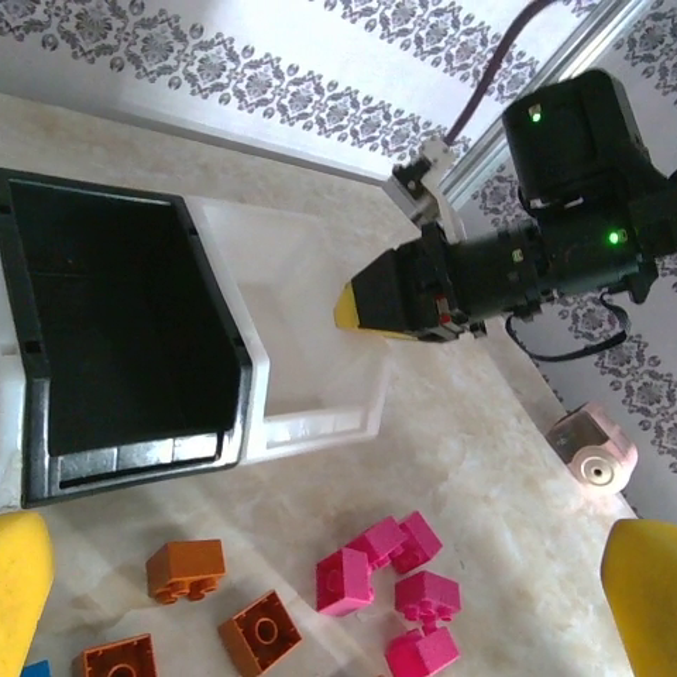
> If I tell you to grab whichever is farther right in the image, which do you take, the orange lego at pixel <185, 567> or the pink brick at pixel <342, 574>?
the pink brick
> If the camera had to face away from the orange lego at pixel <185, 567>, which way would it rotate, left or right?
right
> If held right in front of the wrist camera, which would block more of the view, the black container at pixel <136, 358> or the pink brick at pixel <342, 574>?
the black container
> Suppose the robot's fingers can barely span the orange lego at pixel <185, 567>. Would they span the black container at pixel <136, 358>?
no
